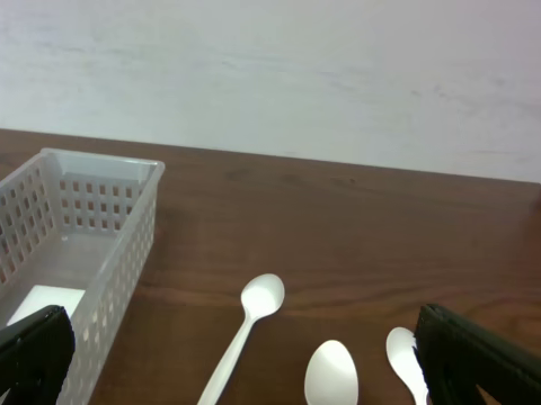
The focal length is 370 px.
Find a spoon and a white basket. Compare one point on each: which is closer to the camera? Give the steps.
Spoon: at (331, 376), depth ≈ 26.8 cm
White basket: at (55, 230), depth ≈ 38.1 cm
Depths: 26.8 < 38.1
Answer: spoon
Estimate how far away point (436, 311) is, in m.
0.087
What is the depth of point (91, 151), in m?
0.567
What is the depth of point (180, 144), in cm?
61.8
